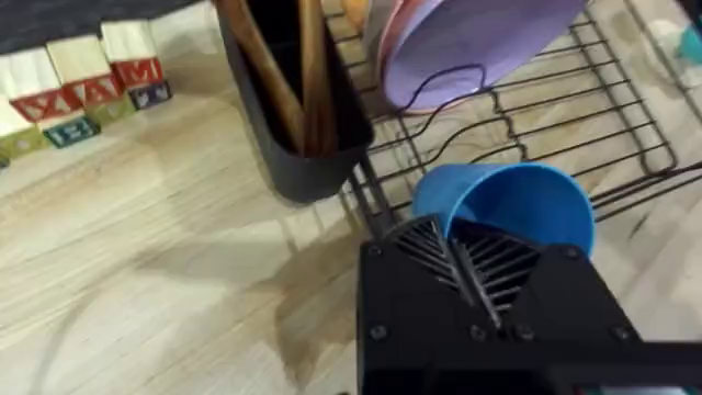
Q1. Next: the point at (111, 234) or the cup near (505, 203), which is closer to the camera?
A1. Should be the cup near (505, 203).

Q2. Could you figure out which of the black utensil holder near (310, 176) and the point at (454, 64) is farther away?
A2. The point at (454, 64) is the farther one.

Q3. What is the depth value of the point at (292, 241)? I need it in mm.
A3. Depth: 313mm.

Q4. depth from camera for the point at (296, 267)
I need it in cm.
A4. 30.8cm from the camera.

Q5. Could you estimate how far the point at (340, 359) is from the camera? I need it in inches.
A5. I'd say 11.6in.

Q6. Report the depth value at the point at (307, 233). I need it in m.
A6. It's about 0.319m away.

